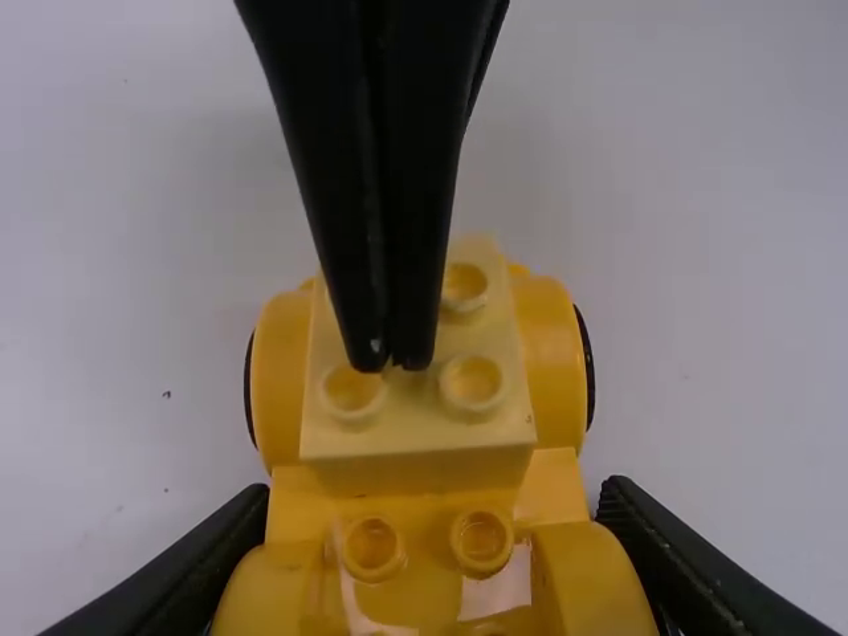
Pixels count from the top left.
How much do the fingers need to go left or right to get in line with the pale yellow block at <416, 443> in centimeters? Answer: left by 0.3 cm
